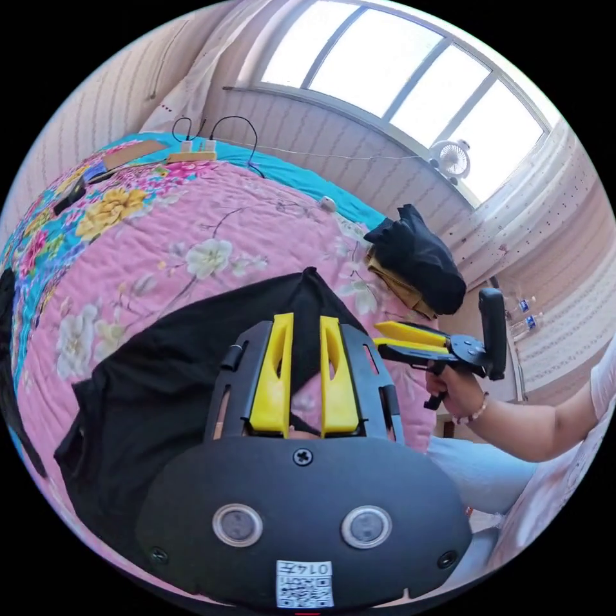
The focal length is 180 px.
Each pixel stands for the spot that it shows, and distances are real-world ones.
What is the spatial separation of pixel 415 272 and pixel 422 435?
0.375m

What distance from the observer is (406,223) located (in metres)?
0.398

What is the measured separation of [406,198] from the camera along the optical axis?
3.468 ft

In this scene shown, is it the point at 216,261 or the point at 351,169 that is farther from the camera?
the point at 351,169

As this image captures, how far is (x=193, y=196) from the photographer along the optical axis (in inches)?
14.97

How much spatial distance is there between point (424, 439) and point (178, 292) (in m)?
0.576

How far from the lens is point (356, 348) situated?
0.304 feet

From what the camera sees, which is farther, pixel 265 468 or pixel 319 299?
pixel 319 299

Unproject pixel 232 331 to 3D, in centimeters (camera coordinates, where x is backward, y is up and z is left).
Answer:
(-25.9, -3.5, 11.4)

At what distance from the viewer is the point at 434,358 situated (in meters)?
0.169

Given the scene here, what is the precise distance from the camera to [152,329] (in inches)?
7.80

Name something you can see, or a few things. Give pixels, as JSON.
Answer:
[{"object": "window", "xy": [411, 69]}]

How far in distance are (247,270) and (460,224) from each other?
4.846 feet

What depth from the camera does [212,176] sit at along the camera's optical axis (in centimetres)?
45.6

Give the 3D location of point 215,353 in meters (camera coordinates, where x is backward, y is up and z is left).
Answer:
(-0.234, -0.064, 0.132)

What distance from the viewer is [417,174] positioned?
2.967 feet

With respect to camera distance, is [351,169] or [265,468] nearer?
[265,468]

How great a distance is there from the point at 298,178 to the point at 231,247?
489 millimetres
